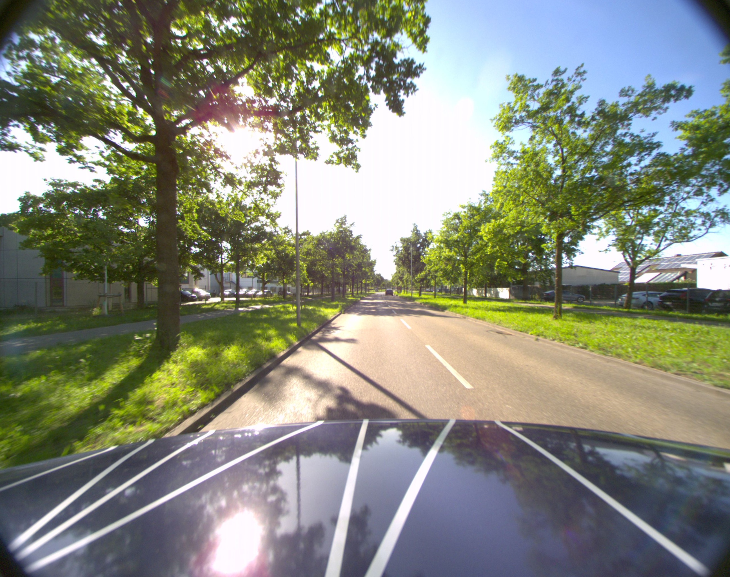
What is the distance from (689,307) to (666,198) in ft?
45.4

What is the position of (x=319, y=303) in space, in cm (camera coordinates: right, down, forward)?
(-469, 126, 2571)

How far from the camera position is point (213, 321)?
39.1 feet

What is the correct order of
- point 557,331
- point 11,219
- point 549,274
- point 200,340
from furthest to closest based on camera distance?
point 549,274 > point 11,219 > point 557,331 > point 200,340

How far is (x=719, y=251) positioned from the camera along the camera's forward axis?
125 feet

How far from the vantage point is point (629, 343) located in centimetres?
709

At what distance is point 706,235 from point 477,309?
12.2m

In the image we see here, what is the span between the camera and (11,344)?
714 cm

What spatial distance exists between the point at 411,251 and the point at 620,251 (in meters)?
31.8

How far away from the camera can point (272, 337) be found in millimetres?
8199

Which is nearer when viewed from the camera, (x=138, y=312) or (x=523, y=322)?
(x=523, y=322)

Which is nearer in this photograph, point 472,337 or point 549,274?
point 472,337

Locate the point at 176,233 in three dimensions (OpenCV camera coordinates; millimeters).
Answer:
(-12938, -3903, 17465)

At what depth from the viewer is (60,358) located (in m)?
5.54

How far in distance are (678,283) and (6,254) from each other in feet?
248

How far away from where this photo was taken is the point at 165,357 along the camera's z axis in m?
5.36

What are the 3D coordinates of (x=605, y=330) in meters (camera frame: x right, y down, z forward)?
(8.19, 1.33, 8.78)

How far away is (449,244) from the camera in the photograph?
19.5m

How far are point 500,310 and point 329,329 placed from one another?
1168cm

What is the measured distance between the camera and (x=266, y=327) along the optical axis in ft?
33.2

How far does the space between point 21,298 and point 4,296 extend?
1659 millimetres

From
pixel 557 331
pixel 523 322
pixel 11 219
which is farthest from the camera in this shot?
pixel 11 219

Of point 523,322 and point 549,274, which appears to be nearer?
point 523,322
